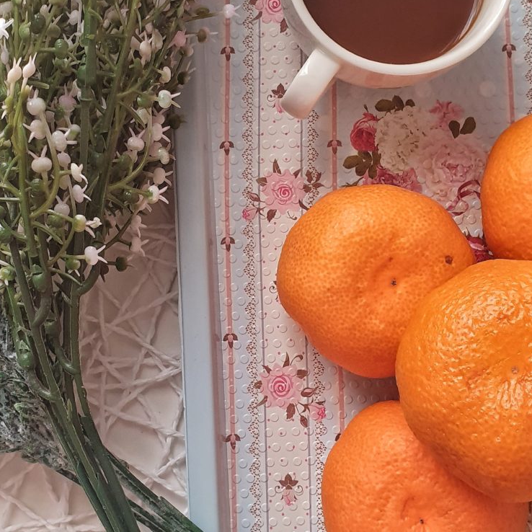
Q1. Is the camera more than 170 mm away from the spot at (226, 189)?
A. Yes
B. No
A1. A.

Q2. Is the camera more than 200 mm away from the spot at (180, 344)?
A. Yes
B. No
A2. A.

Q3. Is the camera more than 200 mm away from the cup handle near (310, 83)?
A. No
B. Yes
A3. B.

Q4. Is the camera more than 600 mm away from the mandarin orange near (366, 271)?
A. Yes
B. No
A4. B.

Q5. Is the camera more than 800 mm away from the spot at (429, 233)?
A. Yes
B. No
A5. B.

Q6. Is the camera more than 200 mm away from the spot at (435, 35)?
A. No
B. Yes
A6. B.

